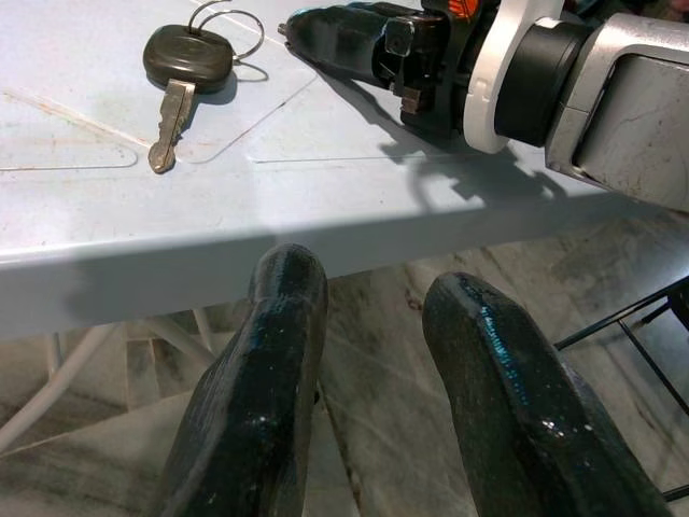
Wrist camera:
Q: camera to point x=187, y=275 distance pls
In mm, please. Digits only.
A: 144
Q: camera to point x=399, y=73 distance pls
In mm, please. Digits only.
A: 186
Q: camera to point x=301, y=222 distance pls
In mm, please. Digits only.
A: 168
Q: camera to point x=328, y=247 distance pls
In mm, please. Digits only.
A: 178
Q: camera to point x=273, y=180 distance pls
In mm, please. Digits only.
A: 177
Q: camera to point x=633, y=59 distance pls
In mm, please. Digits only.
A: 133
